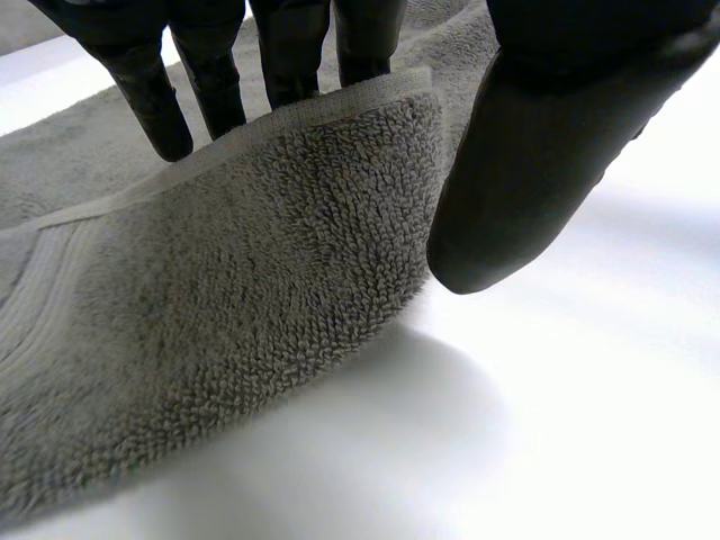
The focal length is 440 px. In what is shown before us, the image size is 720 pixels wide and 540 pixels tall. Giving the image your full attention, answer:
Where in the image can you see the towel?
(249, 282)

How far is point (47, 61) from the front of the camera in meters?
0.520

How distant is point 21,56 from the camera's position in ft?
1.790
